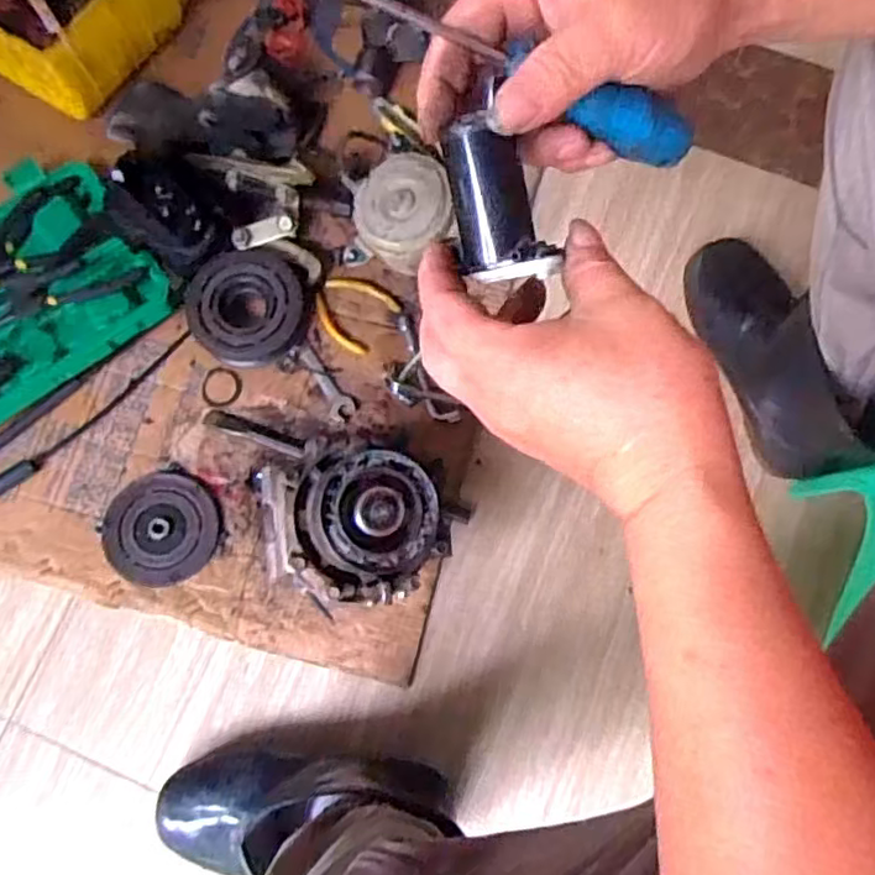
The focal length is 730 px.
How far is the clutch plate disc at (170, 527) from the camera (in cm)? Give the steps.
Opposite edges: (100, 529), (225, 529)
Real span: about 11.6 cm
Apparent span = 225 - 100 = 125 px
Depth = focal length * real span / apparent span = 730 * 11.6 / 125 = 67.7 cm
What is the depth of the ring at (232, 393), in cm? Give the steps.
Opposite edges: (221, 366), (221, 408)
Real span: about 4.2 cm
Apparent span = 408 - 366 = 42 px
Depth = focal length * real span / apparent span = 730 * 4.2 / 42 = 73.0 cm
